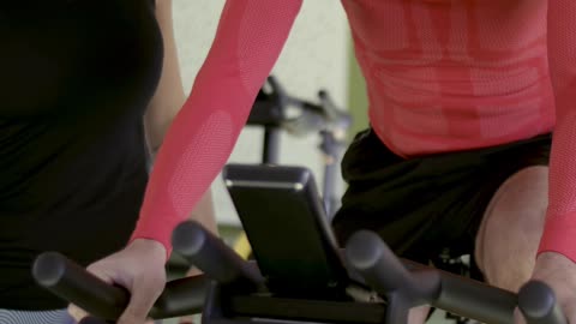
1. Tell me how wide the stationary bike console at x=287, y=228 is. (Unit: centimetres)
About 10 centimetres, judging by the image.
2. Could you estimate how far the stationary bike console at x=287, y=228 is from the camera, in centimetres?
The stationary bike console at x=287, y=228 sits about 173 centimetres away.
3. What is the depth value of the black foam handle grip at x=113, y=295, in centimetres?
190 centimetres or so.
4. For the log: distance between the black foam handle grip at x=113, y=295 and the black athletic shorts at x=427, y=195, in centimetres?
The distance is about 82 centimetres.
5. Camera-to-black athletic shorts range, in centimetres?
The depth is 258 centimetres.
